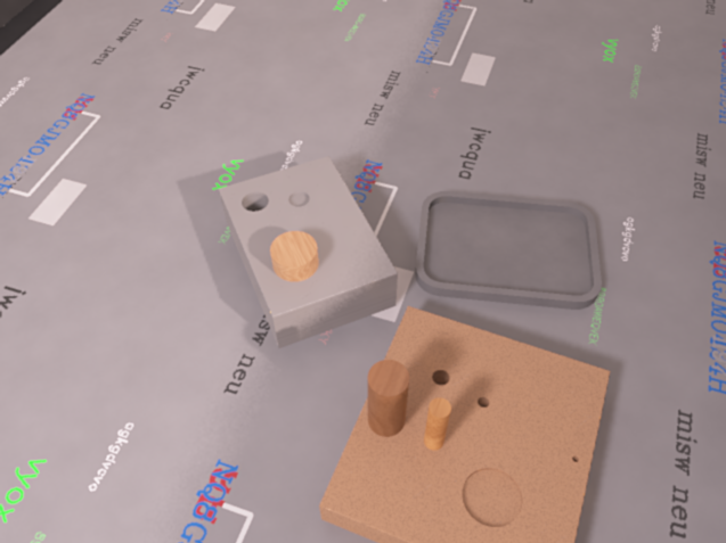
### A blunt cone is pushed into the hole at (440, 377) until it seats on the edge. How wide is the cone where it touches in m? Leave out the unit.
0.015

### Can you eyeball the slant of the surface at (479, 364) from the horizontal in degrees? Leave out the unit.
0

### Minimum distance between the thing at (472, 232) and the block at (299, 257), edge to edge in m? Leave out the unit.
0.030

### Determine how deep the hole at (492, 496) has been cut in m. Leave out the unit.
0.004

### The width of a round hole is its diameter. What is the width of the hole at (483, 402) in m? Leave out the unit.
0.010

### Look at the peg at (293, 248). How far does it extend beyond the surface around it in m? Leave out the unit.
0.021

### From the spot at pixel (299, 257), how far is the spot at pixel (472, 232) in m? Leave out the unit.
0.199

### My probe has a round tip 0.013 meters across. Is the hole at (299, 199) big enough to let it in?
yes

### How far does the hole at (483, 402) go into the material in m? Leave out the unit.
0.012

